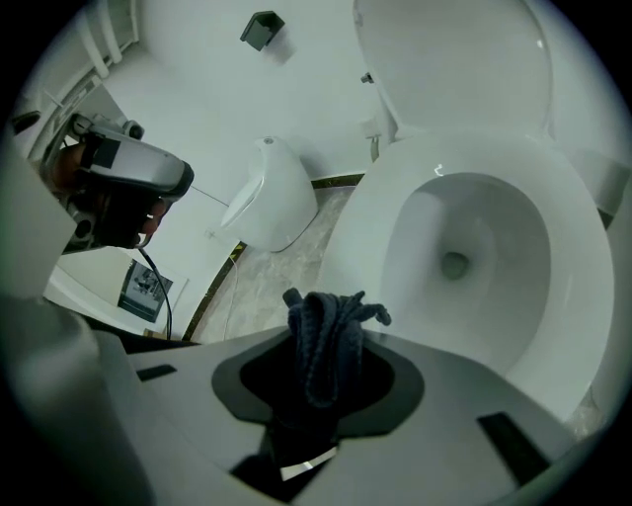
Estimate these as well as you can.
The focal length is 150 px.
pixel (222, 293) camera distance (meters): 1.334
estimated depth of pixel (354, 360) (meters): 0.070
which nearer pixel (341, 362) or pixel (414, 196): pixel (341, 362)
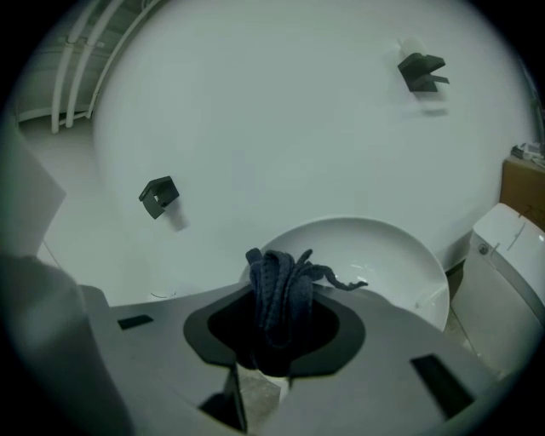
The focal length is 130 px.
pixel (174, 232) camera distance (meters): 0.600
estimated depth of pixel (309, 160) (meters): 0.351
which nearer pixel (158, 180) or pixel (262, 117): pixel (262, 117)
